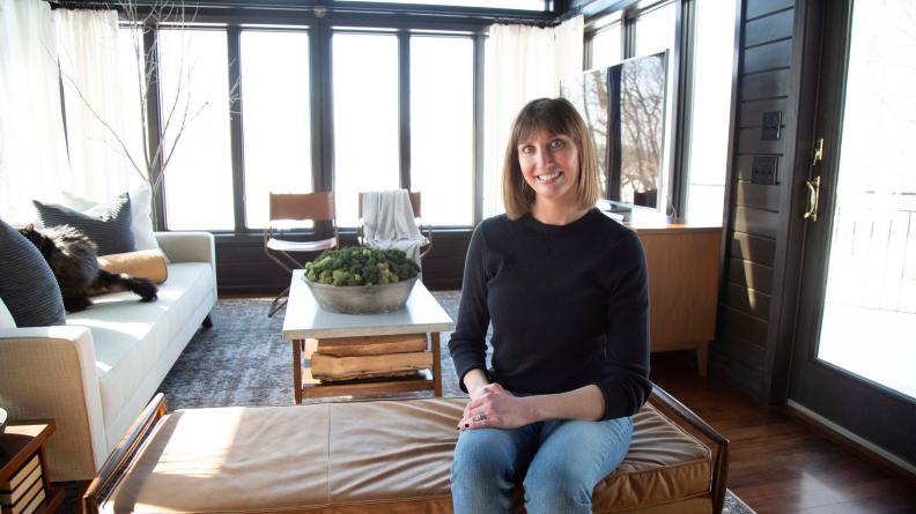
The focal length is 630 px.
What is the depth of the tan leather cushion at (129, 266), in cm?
321.5
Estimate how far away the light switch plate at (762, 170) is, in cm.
275.2
